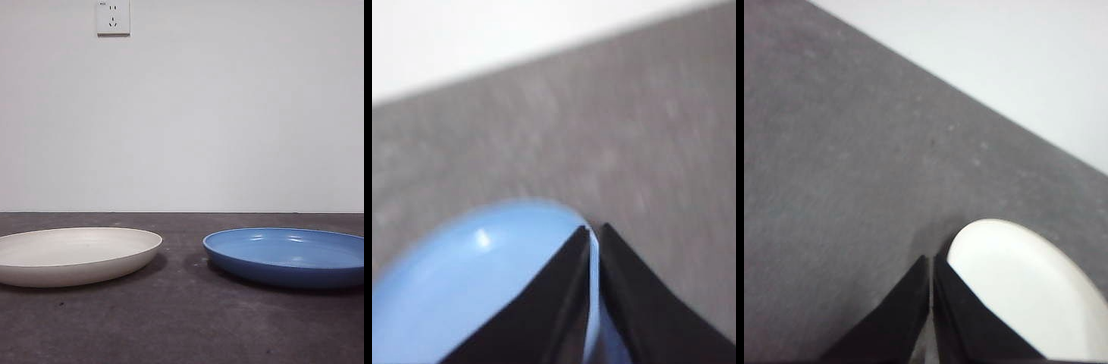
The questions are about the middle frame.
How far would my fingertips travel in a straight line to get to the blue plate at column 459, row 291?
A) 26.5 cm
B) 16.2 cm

A)

